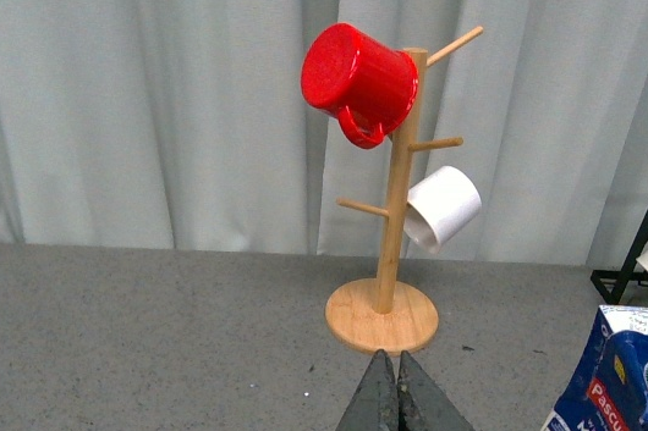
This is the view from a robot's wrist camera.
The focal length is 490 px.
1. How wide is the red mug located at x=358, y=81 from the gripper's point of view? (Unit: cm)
9.4 cm
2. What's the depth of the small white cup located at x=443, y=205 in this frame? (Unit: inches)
19.3 in
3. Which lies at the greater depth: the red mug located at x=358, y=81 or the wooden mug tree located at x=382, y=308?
the wooden mug tree
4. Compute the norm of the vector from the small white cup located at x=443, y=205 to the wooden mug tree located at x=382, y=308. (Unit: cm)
14.0 cm
